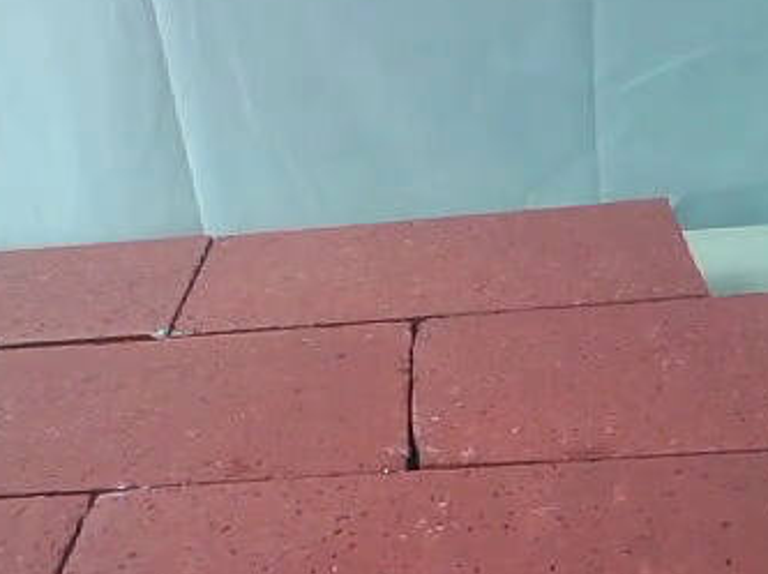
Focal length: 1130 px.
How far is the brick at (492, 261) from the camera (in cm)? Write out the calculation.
Physical span ≈ 23.2 cm
Endpoints: (196, 284), (686, 247)
Span in pixels = √((686 - 196)² + (284 - 247)²) = 491 px
Distance from the camera = focal length · physical span / span in pixels = 1130 · 23.2 / 491 = 53.4 cm
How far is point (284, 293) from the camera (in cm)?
53.6
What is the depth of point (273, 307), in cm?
52.3
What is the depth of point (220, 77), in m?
0.673
